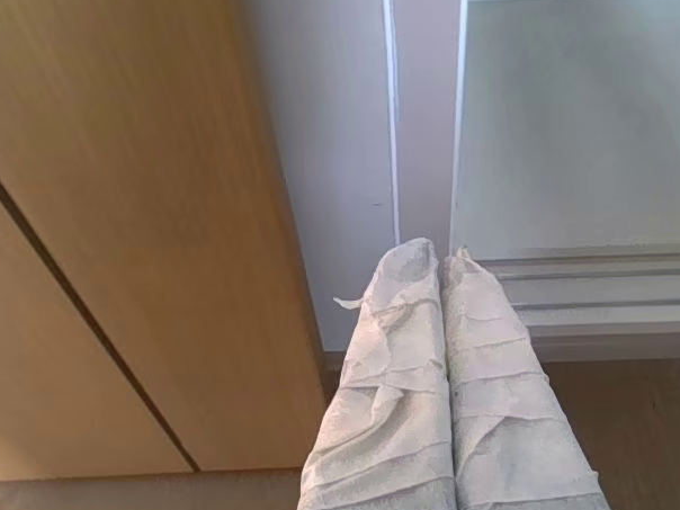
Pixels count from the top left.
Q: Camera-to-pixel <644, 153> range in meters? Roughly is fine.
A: 0.97 m
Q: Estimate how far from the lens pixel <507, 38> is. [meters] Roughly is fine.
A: 1.14 m
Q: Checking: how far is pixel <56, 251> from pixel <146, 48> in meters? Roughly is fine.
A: 0.18 m
